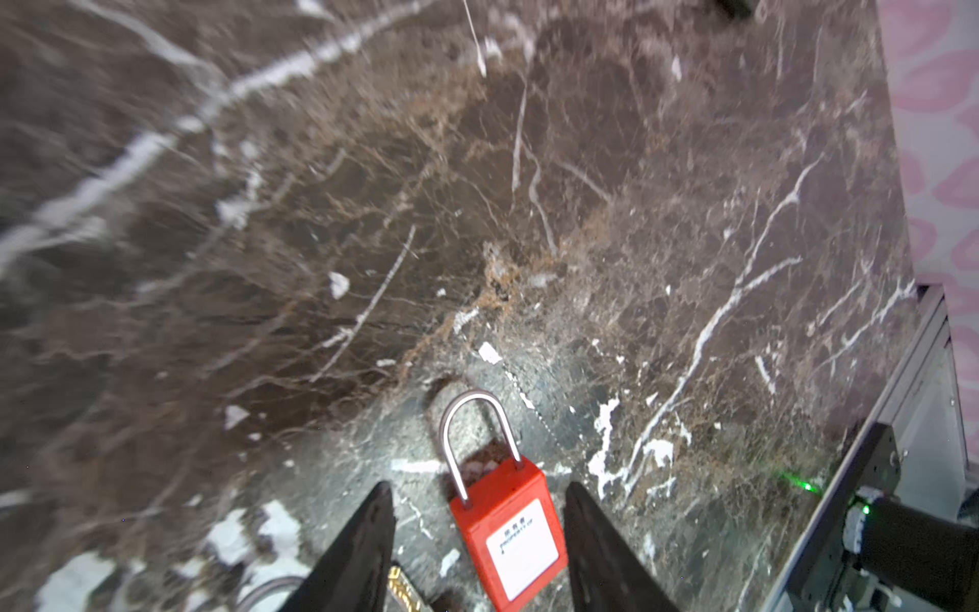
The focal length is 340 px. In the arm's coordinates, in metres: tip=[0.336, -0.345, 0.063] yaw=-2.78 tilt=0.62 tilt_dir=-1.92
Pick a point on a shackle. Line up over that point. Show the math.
Shackle: pixel (477, 393)
Spot straight below the gripper: (419, 436)
Error right in the picture ≈ 0.024 m
Error up in the picture ≈ 0.015 m
Picture right, in the arm's axes = (cos(yaw), sin(yaw)) = (cos(-2.78), sin(-2.78)) = (-0.935, -0.354)
Picture up, in the arm's axes = (-sin(yaw), cos(yaw)) = (0.354, -0.935)
Move = error right × picture right + error up × picture up = 0.024 × (-0.935, -0.354) + 0.015 × (0.354, -0.935) = (-0.017, -0.023) m
Target = tip + move = (0.336, -0.345) + (-0.017, -0.023) = (0.319, -0.368) m
Length of the move = √((-0.017)² + (-0.023)²) = 0.029 m
Already lined up (within 0.02 m)? 0.029 ≥ 0.02, so no
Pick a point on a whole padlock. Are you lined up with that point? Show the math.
Whole padlock: pixel (505, 513)
Spot straight below the gripper: (419, 436)
Error right in the picture ≈ 0.030 m
Error up in the picture ≈ -0.026 m
Picture right, in the arm's axes = (cos(yaw), sin(yaw)) = (cos(-2.78), sin(-2.78)) = (-0.935, -0.354)
Picture up, in the arm's axes = (-sin(yaw), cos(yaw)) = (0.354, -0.935)
Move = error right × picture right + error up × picture up = 0.030 × (-0.935, -0.354) + (-0.026) × (0.354, -0.935) = (-0.037, 0.014) m
Target = tip + move = (0.336, -0.345) + (-0.037, 0.014) = (0.299, -0.331) m
Length of the move = √((-0.037)² + 0.014²) = 0.040 m
Lined up (within 0.02 m)? 0.040 ≥ 0.02, so no
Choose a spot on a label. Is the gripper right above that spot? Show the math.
Label: pixel (521, 546)
Spot straight below the gripper: (419, 436)
Error right in the picture ≈ 0.039 m
Error up in the picture ≈ -0.042 m
Picture right, in the arm's axes = (cos(yaw), sin(yaw)) = (cos(-2.78), sin(-2.78)) = (-0.935, -0.354)
Picture up, in the arm's axes = (-sin(yaw), cos(yaw)) = (0.354, -0.935)
Move = error right × picture right + error up × picture up = 0.039 × (-0.935, -0.354) + (-0.042) × (0.354, -0.935) = (-0.051, 0.025) m
Target = tip + move = (0.336, -0.345) + (-0.051, 0.025) = (0.285, -0.320) m
Length of the move = √((-0.051)² + 0.025²) = 0.057 m
Lined up (within 0.02 m)? 0.057 ≥ 0.02, so no
